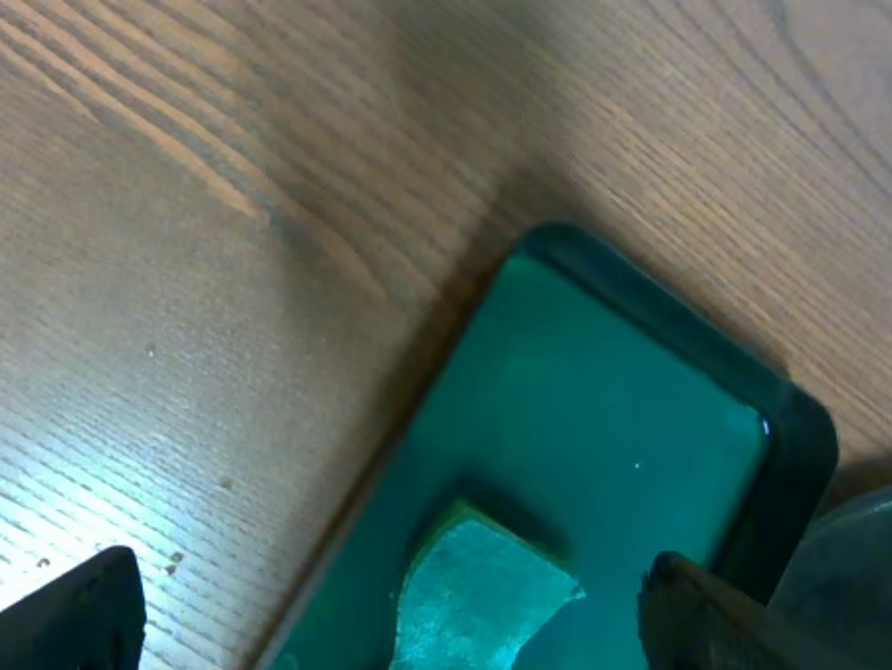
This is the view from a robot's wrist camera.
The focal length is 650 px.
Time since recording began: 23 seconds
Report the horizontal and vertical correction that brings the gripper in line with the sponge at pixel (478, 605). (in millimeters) Roughly 36 millimeters to the right and 137 millimeters down.
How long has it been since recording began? It has been 23 seconds since recording began.
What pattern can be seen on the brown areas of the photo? There are streaky wood grain lines running diagonally.
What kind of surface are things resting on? They are on a brown wooden surface.
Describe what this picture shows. A green tray holding a green, block-like piece sits on a brown wooden surface, with dark shapes at the bottom edges of the view.
